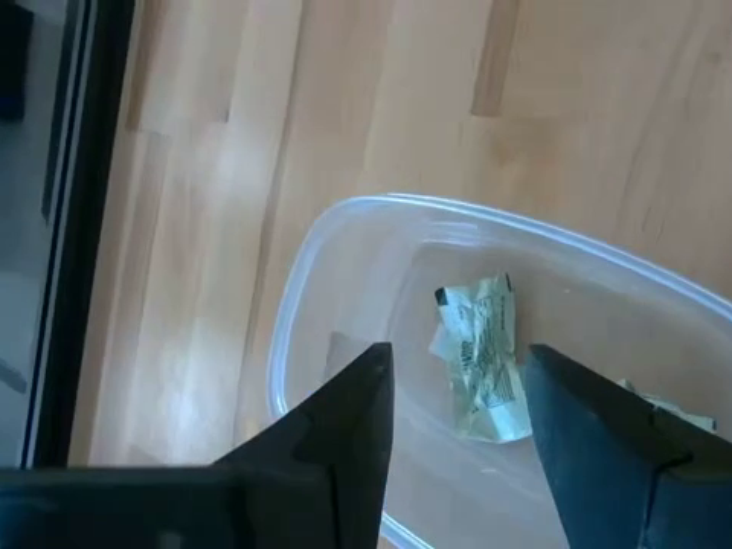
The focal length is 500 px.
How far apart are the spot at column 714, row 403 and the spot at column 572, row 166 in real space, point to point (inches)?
Estimated: 3.3 inches.
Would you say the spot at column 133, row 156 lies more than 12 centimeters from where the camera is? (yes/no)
yes
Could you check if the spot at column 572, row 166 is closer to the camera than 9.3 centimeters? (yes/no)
no
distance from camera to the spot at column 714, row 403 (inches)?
Roughly 5.3 inches from the viewpoint.
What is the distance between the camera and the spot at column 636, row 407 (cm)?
Roughly 7.0 centimeters from the viewpoint.
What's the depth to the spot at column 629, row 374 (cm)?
14.7 centimeters, roughly.
